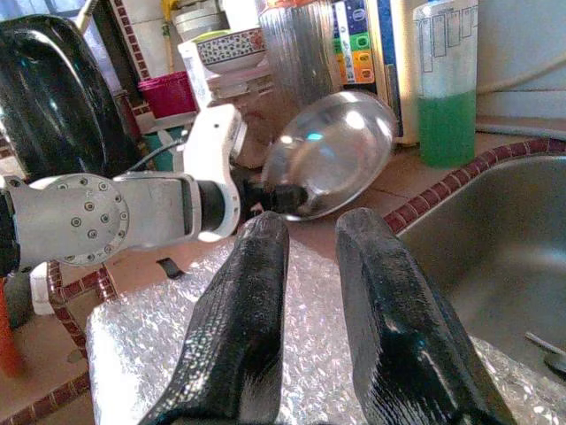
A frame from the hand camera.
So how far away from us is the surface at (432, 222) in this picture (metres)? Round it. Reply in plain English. It's about 0.36 m away.
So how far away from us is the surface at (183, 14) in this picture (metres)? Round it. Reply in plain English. It's about 0.79 m away.
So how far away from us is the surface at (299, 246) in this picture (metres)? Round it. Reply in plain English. It's about 0.31 m away.
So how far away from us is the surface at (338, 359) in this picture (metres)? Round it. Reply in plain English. It's about 0.19 m away.
